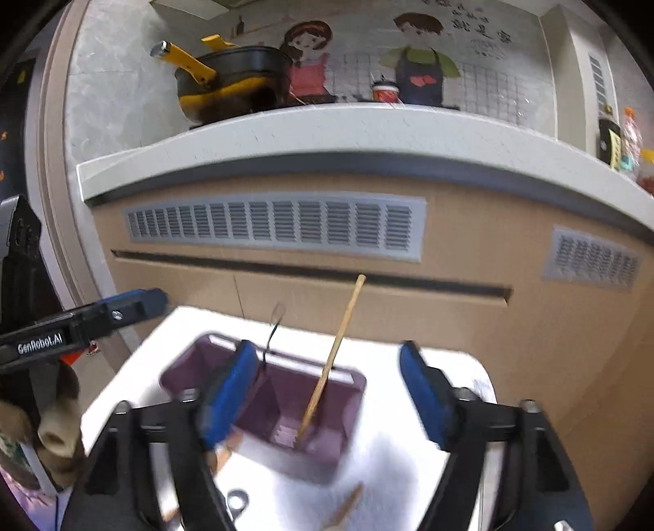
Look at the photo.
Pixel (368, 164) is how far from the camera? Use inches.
It's 10.7 inches away.
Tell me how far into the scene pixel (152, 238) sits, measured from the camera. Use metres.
It's roughly 0.423 metres from the lens.
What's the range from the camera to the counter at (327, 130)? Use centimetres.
Close to 24.1 centimetres.
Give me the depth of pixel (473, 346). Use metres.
Approximately 0.347 metres.
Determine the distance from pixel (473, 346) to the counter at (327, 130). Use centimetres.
Just about 37.8 centimetres.
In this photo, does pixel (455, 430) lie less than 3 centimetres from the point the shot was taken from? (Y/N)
N.
